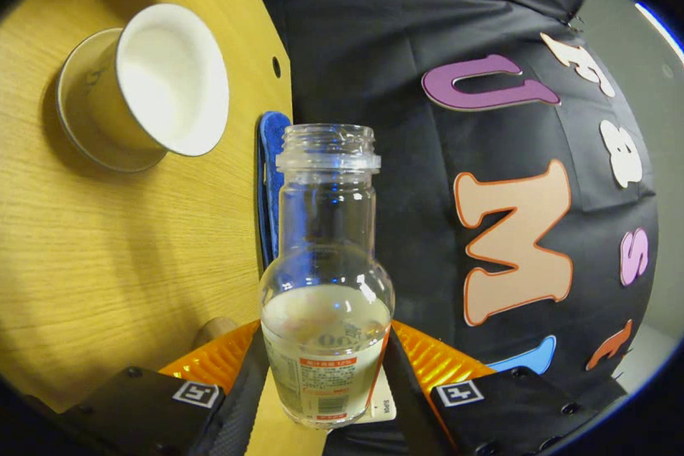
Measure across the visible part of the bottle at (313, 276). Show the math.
True size ≈ 5.4 cm
Opposite edges: (261, 279), (386, 273)
Size in pixels = √((386 − 261)² + (279 − 273)²) = 125 px
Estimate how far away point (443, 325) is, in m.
0.486
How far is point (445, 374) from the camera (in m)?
0.079
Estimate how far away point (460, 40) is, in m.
0.601
